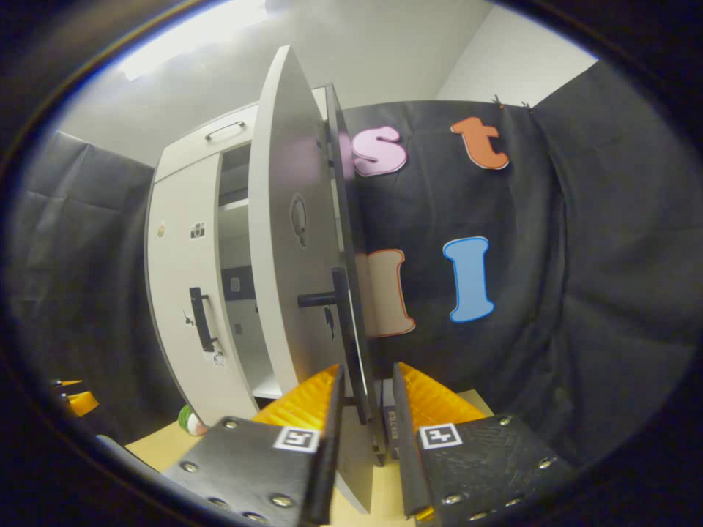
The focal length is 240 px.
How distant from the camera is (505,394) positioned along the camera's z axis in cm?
62.9

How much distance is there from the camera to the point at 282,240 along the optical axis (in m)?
0.14

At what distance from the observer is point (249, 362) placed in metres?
0.60

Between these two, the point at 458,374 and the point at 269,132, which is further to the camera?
the point at 458,374

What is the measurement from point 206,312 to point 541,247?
2.942 ft

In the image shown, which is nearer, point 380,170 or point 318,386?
point 318,386

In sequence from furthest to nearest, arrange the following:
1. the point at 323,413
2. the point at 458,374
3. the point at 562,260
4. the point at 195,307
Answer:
the point at 458,374 > the point at 562,260 > the point at 195,307 > the point at 323,413

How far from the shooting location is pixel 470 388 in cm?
67.6

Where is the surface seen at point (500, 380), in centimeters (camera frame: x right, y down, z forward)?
(54.8, 49.7, 63.5)

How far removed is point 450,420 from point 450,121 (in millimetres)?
914

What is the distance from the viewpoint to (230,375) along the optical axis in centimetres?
38.7

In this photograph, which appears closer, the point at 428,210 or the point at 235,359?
the point at 235,359

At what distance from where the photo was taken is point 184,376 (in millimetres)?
387

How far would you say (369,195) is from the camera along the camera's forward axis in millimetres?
712

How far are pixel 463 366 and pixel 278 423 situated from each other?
0.81 metres

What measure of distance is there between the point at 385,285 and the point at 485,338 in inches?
15.57

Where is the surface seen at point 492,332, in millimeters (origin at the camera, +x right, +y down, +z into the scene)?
(459, 256, 634)

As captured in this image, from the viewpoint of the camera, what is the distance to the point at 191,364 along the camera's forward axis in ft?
1.27

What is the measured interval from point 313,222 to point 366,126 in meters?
0.71

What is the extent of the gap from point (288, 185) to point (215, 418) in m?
0.64

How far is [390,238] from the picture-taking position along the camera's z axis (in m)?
0.70

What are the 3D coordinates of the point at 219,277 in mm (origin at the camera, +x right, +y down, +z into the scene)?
(-253, 27, 395)

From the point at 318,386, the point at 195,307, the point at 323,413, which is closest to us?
the point at 323,413
